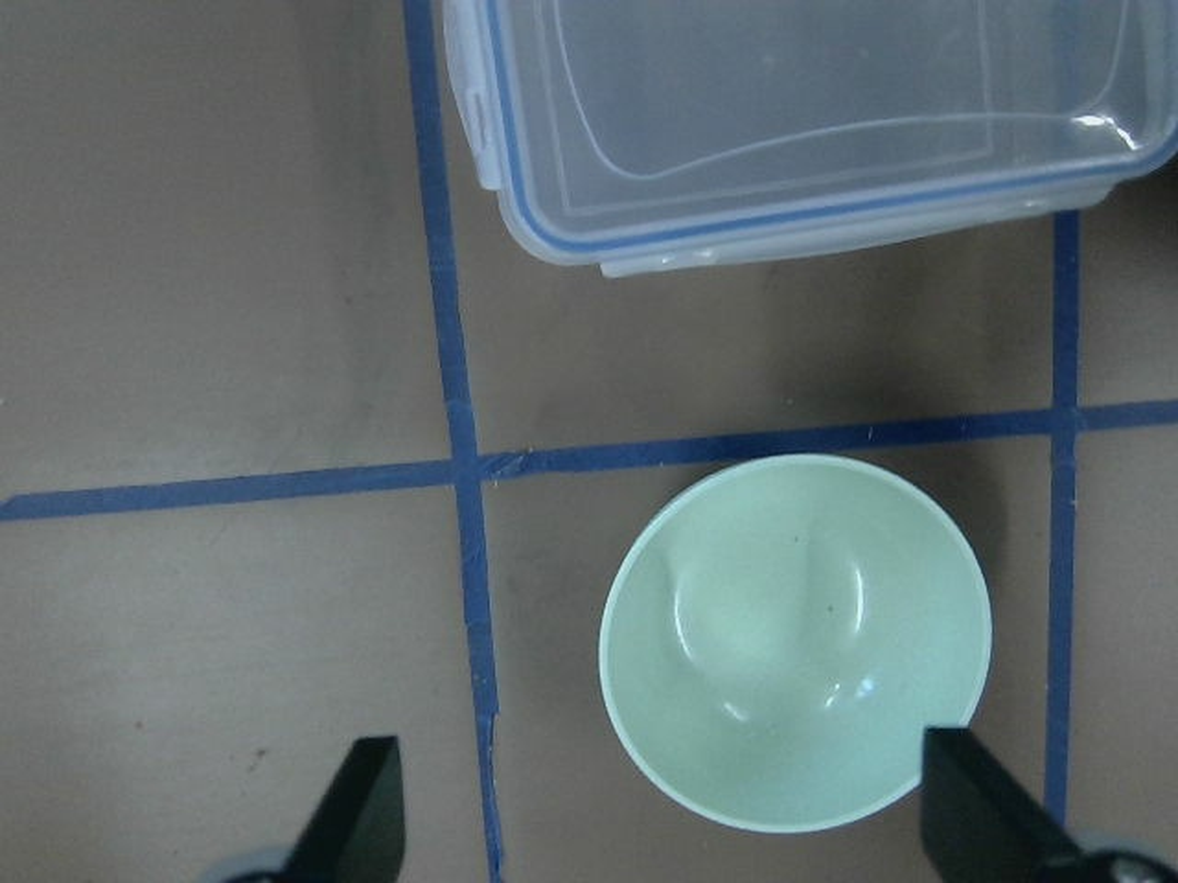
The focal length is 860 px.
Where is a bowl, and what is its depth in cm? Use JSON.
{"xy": [796, 624], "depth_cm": 34.7}
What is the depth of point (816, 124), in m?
0.319
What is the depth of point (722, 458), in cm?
33.9
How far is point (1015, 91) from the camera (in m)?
0.319
